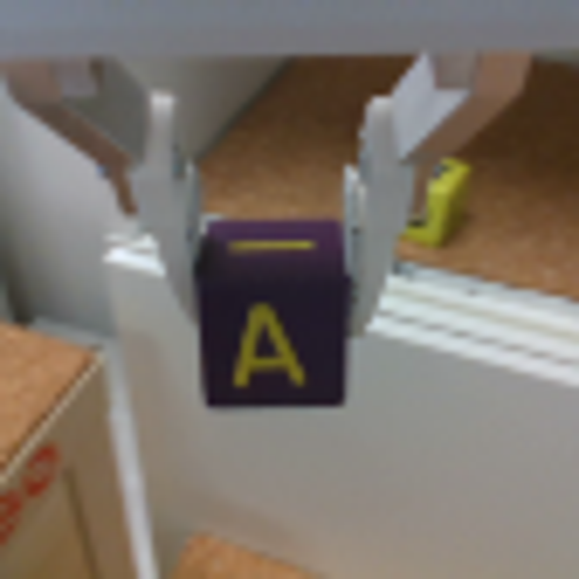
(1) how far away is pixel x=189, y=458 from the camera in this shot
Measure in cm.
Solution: 43.8 cm
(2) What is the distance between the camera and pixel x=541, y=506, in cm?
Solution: 36.8 cm
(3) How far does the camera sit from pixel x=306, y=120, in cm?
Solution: 58.0 cm
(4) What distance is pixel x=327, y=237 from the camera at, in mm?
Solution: 191 mm
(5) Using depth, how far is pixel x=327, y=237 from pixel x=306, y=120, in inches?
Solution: 16.0 in
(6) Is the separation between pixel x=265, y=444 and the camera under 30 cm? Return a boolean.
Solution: false
